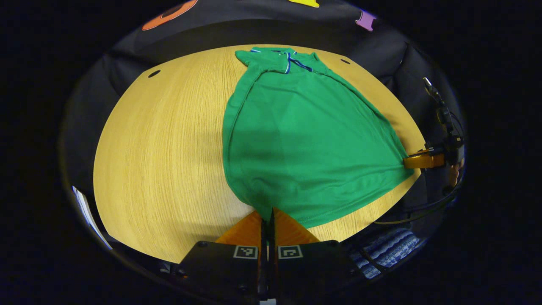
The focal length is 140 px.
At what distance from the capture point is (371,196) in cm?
18.2

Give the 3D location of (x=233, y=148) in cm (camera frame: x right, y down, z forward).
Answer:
(-5.1, -1.0, 18.3)

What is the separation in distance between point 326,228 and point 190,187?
0.668ft

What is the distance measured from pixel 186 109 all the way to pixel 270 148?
185mm

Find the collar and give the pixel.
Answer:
(288, 59)

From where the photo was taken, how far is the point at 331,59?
1.354 feet

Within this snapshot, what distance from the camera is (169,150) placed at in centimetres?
17.3

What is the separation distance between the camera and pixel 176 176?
160 millimetres

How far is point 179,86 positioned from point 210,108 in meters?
0.154

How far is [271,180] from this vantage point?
17.1 cm

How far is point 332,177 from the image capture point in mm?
185

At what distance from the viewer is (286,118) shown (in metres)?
0.214

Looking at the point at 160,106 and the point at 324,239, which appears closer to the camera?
the point at 324,239

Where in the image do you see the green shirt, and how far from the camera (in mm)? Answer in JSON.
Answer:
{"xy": [296, 140], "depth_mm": 201}

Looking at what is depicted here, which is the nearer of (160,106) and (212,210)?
(212,210)

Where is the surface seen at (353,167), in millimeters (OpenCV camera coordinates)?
(140, 23, 198)

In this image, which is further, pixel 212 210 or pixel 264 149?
pixel 264 149

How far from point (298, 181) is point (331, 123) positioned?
141 mm

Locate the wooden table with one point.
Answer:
[161, 161]

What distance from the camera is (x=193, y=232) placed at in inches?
5.19
